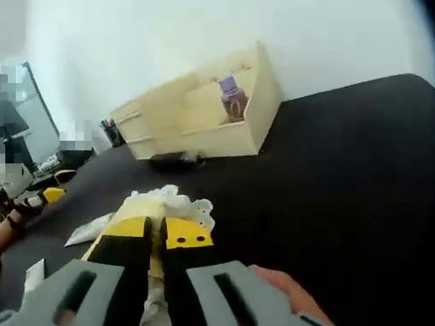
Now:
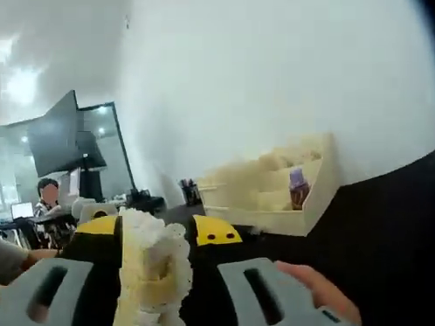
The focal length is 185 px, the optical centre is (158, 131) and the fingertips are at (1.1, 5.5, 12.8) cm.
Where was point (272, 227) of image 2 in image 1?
[211, 149]
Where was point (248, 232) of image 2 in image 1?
[181, 158]
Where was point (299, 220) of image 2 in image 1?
[242, 135]
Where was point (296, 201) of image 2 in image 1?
[233, 113]
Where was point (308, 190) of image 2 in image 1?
[246, 100]
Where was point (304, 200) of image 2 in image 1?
[244, 111]
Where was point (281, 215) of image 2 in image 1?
[218, 132]
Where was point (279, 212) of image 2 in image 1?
[214, 129]
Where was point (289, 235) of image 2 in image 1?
[234, 156]
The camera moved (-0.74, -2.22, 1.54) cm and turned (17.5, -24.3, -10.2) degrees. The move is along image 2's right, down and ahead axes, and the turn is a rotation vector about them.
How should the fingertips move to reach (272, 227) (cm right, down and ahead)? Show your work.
Same point in image 1: (211, 149)
Lens distortion: too large to triangulate
Estimated depth ~ 24.3 cm
Right of the camera ~ 19.7 cm
Down from the camera ~ 16.6 cm
Offset = (right, down, depth) - fingertips = (19.7, 16.6, 24.3) - (1.1, 5.5, 12.8) = (18.6, 11.1, 11.5) cm
Between the fingers? no
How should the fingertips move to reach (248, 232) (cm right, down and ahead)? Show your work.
Same point in image 1: (181, 158)
Lens distortion: too large to triangulate
Estimated depth ~ 28.2 cm
Right of the camera ~ 16.9 cm
Down from the camera ~ 18.9 cm
Offset = (right, down, depth) - fingertips = (16.9, 18.9, 28.2) - (1.1, 5.5, 12.8) = (15.8, 13.4, 15.4) cm
Between the fingers? no
